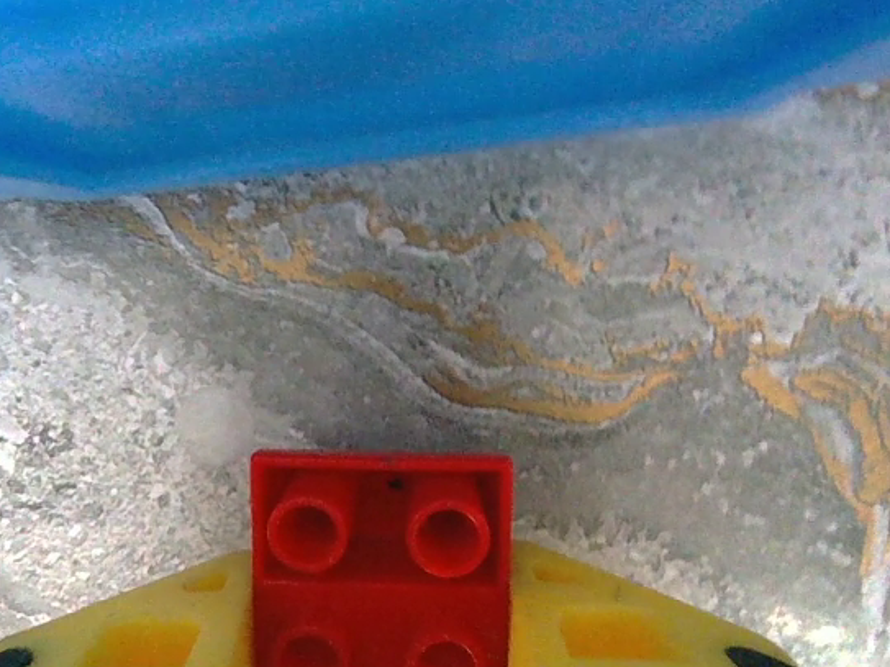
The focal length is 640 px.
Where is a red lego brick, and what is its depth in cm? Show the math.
Position in the image: (381, 551)
Edges: (254, 591), (508, 591)
Span in pixels = 508 - 254 = 254 px
Physical span ≈ 3.0 cm
Depth = focal length * physical span / span in pixels = 640 * 3.0 / 254 = 7.6 cm
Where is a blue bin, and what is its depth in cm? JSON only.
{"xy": [20, 68], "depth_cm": 4.2}
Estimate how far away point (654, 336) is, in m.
0.090
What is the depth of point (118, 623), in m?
0.070
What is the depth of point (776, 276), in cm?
8.8
